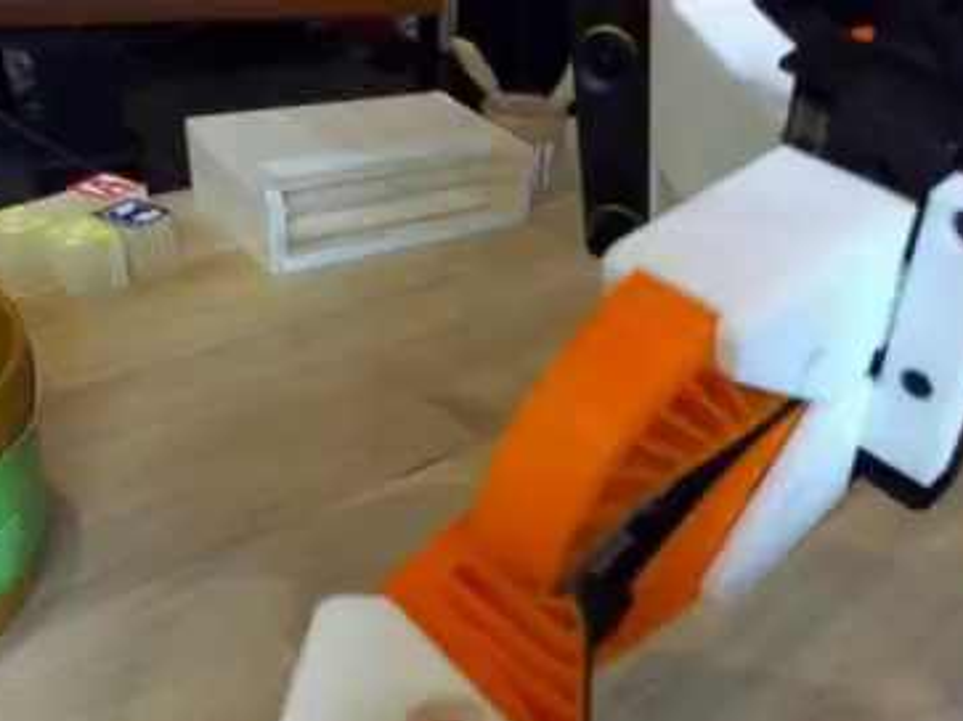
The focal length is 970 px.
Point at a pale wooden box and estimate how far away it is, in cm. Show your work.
Pixel: (367, 176)
Endpoints: (198, 199), (531, 164)
Apparent span = √((531 − 198)² + (199 − 164)²) = 335 px
True span ≈ 21.2 cm
Distance = focal length × true span ÷ apparent span = 970 × 21.2 ÷ 335 = 61.4 cm
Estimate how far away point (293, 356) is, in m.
0.50
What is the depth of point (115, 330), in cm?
50.1
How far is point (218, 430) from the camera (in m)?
0.45
